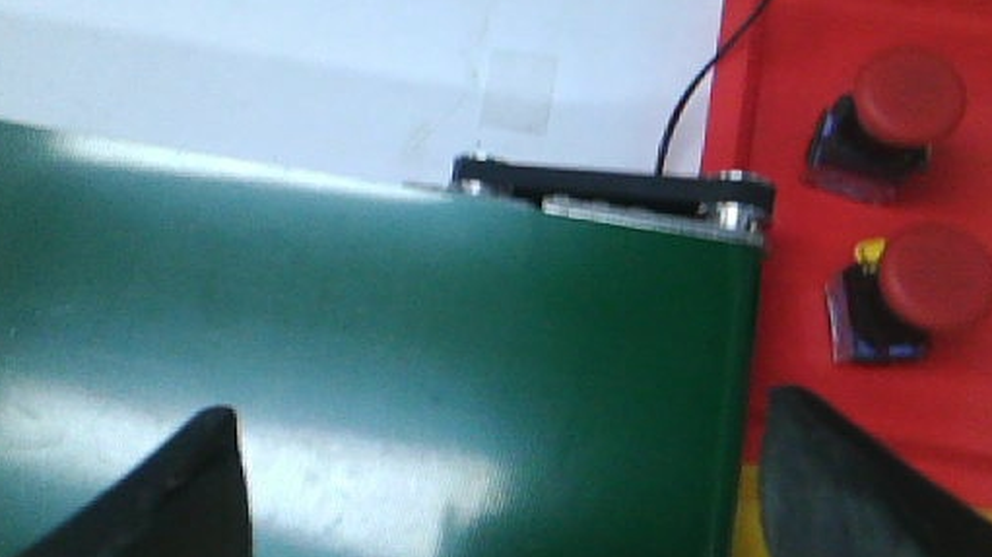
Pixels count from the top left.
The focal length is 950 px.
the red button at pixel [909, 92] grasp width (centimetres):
3.6
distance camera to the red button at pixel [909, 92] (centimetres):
32.8
